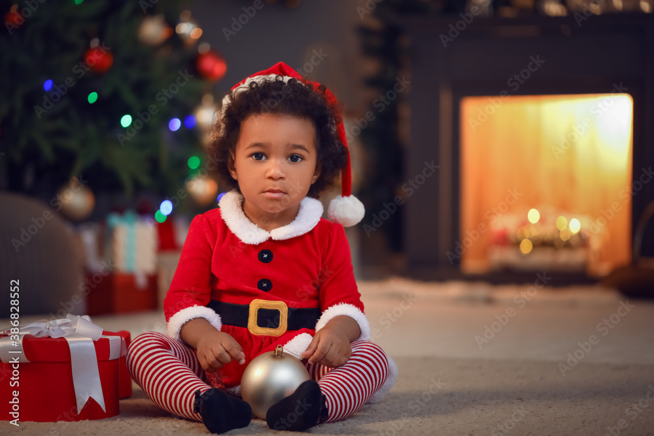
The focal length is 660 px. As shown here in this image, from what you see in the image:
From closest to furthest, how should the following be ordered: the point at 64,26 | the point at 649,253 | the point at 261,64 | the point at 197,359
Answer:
the point at 197,359
the point at 64,26
the point at 649,253
the point at 261,64

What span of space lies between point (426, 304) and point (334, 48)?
1.91m

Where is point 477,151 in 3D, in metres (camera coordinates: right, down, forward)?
(0.83, -0.37, 3.65)

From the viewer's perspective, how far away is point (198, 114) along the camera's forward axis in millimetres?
2947

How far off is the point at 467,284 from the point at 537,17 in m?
1.39

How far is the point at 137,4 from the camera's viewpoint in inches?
111

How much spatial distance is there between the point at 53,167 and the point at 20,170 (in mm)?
135

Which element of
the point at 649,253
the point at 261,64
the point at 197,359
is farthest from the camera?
the point at 261,64

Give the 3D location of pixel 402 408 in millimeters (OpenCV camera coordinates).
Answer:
(133, 337, 1167)

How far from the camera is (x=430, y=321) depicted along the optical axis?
232 centimetres

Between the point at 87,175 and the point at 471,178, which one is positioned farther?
the point at 471,178

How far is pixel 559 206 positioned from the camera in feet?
11.8

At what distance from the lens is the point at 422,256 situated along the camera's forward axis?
11.8 ft

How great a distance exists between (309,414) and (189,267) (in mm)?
382

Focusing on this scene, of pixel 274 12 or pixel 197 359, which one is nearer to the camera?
pixel 197 359

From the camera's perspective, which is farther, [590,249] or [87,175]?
[590,249]

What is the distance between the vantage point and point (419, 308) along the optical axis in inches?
106

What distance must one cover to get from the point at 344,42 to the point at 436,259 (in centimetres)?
163

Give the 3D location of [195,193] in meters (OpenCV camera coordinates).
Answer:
(-0.59, -0.11, 2.97)

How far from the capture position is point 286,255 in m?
1.22

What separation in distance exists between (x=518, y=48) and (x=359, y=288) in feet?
4.88

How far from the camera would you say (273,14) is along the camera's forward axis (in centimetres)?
428

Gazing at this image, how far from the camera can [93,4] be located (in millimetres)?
2510
